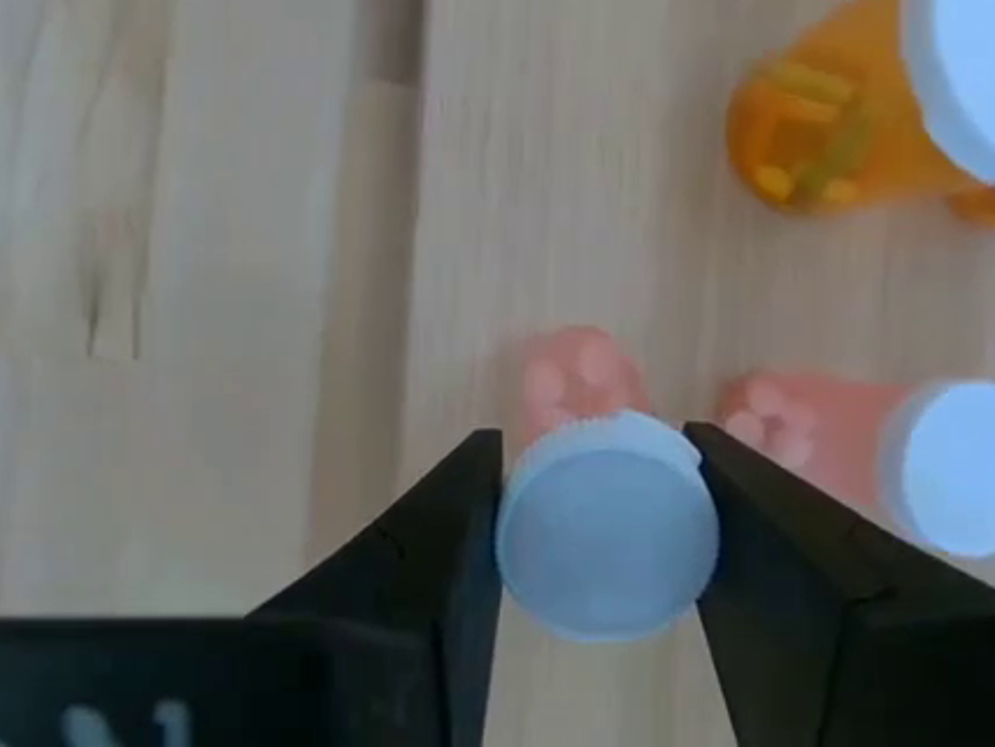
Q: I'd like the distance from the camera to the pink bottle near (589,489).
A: 8 cm from the camera.
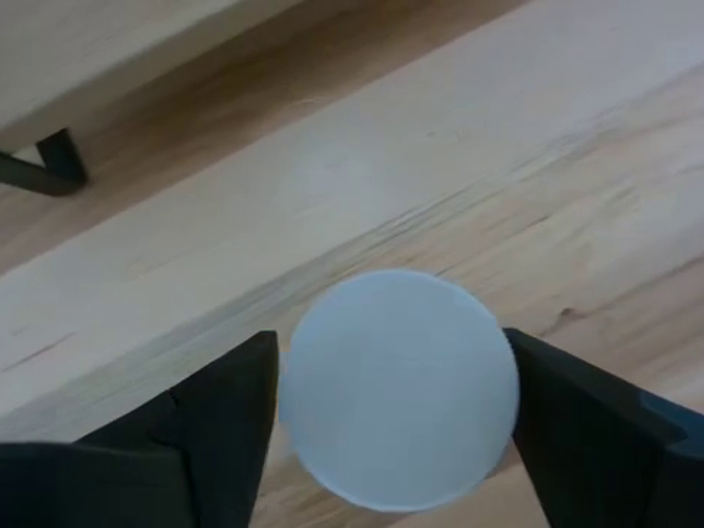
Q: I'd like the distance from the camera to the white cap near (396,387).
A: 10 cm from the camera.
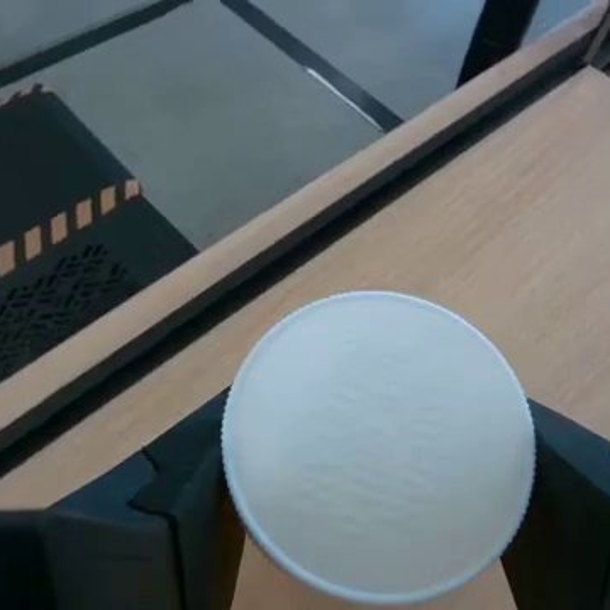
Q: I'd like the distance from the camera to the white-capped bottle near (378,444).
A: 8 cm from the camera.
